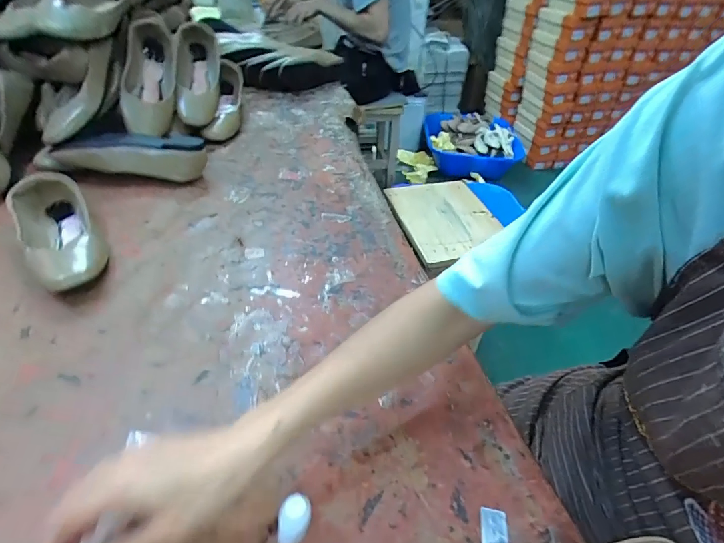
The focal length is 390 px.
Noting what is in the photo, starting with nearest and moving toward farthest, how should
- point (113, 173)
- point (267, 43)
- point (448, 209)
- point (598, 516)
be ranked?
1. point (598, 516)
2. point (113, 173)
3. point (448, 209)
4. point (267, 43)

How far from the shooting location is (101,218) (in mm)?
608

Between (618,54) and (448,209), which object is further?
(618,54)

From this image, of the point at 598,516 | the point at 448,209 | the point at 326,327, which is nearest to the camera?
the point at 598,516

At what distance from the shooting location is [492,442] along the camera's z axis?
1.225 feet

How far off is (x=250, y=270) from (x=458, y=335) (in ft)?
1.034

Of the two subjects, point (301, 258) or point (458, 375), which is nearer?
point (458, 375)

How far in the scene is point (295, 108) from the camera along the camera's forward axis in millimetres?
935

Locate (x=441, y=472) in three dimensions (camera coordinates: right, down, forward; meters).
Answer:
(0.072, 0.181, 0.350)

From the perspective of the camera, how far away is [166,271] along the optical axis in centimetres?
52.9

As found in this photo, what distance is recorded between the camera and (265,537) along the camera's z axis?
1.010 feet

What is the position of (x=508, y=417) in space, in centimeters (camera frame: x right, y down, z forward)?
(14.8, 14.8, 39.0)

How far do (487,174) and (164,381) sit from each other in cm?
191.2

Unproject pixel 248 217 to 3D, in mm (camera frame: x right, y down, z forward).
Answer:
(-186, -89, 636)

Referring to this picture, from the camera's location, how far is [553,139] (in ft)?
6.875

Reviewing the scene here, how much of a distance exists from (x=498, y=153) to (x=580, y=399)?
1.803m

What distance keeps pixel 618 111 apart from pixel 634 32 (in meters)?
0.471

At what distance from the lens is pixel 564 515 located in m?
0.329

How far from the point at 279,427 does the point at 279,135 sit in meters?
0.719

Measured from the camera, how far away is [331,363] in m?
0.315

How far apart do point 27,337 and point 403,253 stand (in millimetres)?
465

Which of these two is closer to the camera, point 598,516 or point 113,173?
point 598,516

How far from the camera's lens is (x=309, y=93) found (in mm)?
1017
